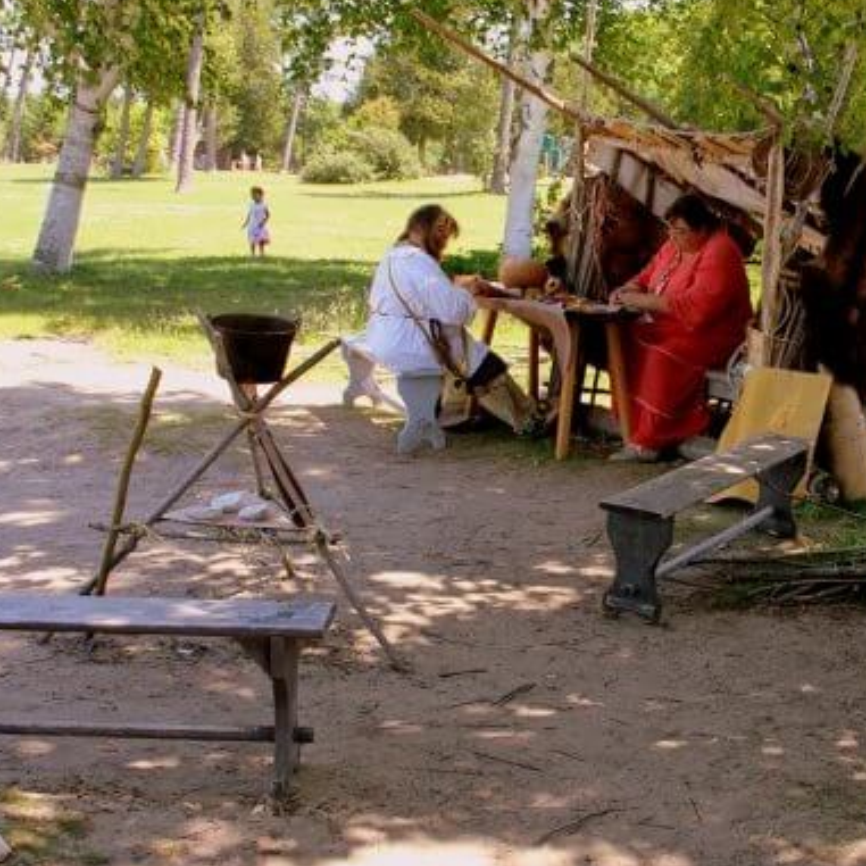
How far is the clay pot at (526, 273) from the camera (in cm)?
1013.3
